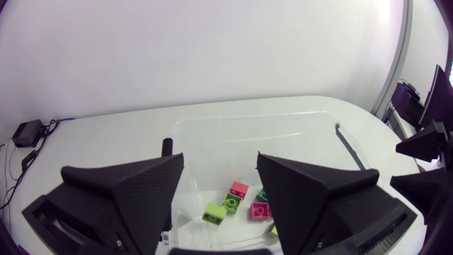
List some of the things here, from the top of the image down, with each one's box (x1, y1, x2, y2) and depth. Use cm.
clear plastic bin: [169, 112, 372, 254], 24.5 cm
red toy block: [229, 181, 248, 198], 28.0 cm
lime green toy block: [256, 189, 268, 202], 27.9 cm
lime green toy block: [222, 193, 242, 213], 27.3 cm
lime green toy block: [202, 203, 227, 225], 20.6 cm
red toy block: [250, 203, 270, 220], 26.1 cm
lime green toy block: [267, 224, 278, 238], 21.9 cm

